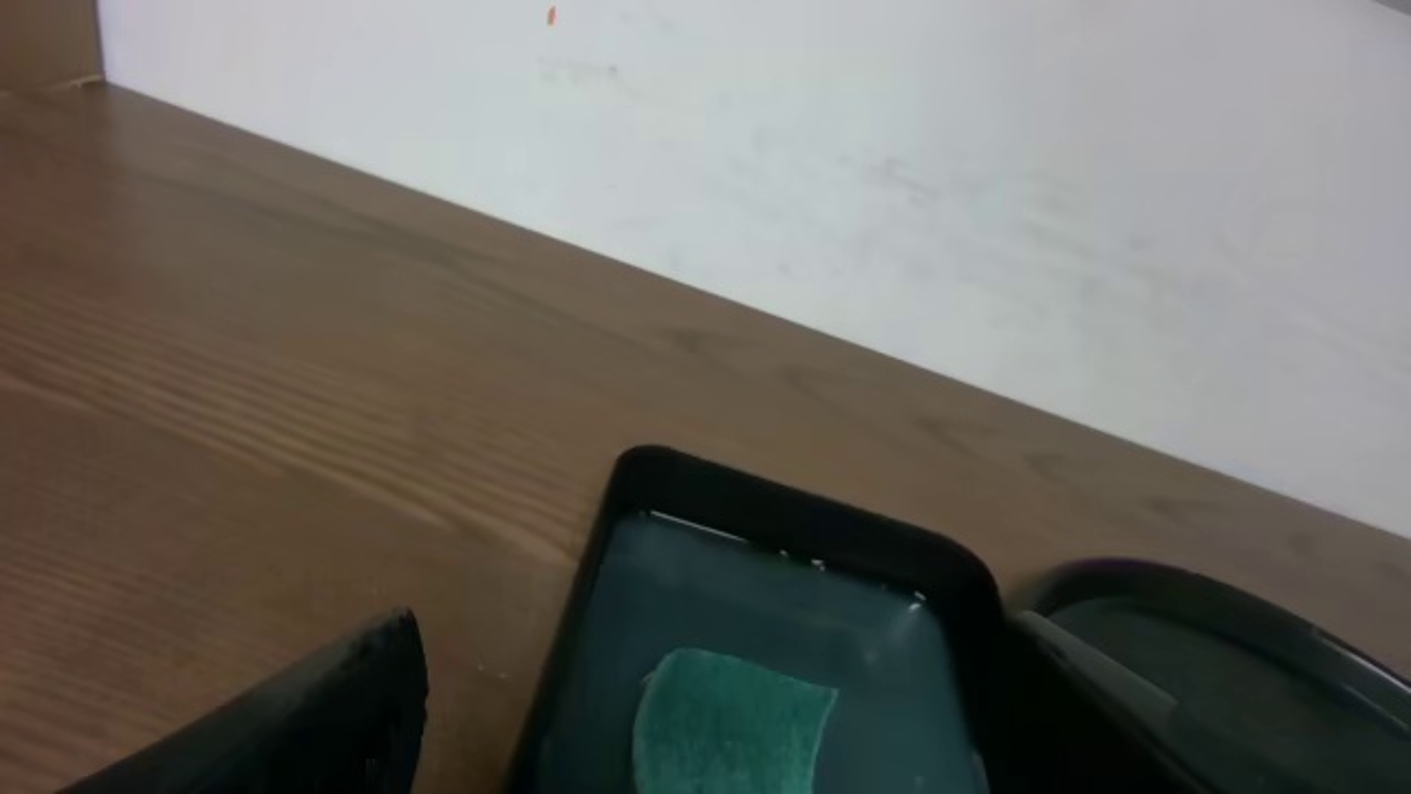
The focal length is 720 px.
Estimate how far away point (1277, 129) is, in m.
0.51
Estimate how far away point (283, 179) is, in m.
0.54
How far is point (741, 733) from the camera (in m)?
0.24
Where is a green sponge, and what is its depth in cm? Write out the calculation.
Location: (728, 731)
Opposite edges: (637, 712), (814, 759)
Apparent size = √((814 - 637)² + (759 - 712)²) = 183 px
Actual size ≈ 6.3 cm
Distance = focal length · actual size / apparent size = 720 · 6.3 / 183 = 24.8 cm
